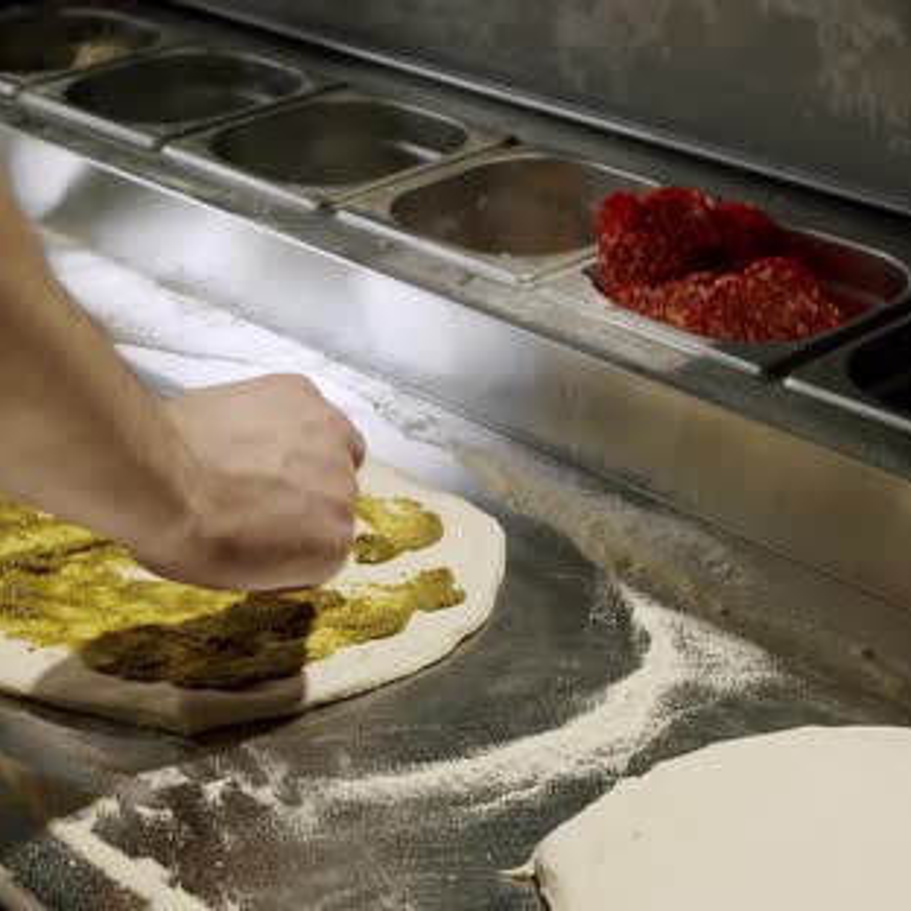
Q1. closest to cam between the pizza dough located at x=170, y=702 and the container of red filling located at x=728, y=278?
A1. pizza dough

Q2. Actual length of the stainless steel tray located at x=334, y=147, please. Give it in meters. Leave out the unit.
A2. 0.20

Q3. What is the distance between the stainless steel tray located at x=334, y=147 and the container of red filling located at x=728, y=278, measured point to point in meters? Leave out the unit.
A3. 0.40

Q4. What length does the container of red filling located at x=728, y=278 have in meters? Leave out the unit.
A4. 0.19

